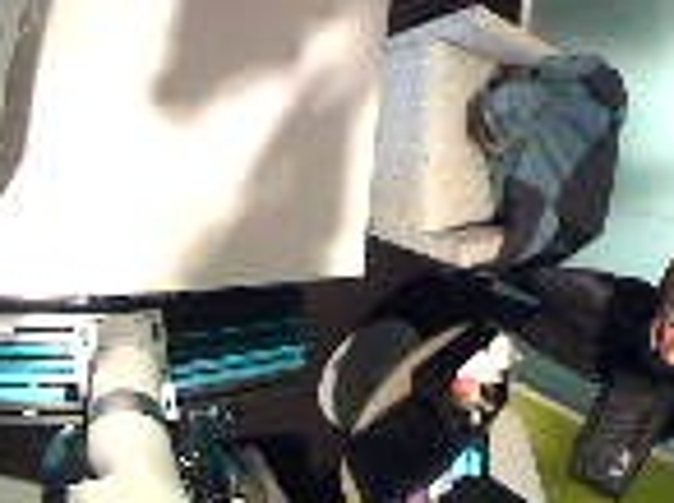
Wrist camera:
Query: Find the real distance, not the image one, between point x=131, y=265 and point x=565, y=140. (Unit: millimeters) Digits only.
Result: 1366
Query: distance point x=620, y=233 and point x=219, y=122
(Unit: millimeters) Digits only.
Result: 1945
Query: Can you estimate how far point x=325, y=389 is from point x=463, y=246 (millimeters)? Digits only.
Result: 979
